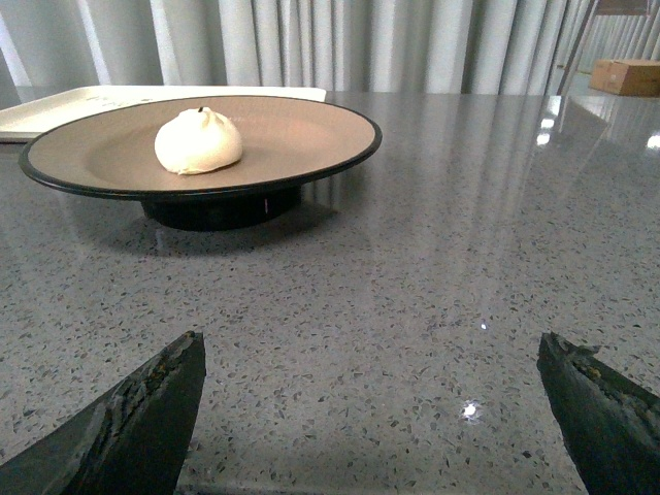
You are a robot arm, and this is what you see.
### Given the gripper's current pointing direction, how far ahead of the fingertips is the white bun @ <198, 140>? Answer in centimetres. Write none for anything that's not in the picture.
18.7cm

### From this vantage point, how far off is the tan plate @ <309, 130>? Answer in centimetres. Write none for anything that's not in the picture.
33.2cm

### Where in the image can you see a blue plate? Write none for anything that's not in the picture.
none

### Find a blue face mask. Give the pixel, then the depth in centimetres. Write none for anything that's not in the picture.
none

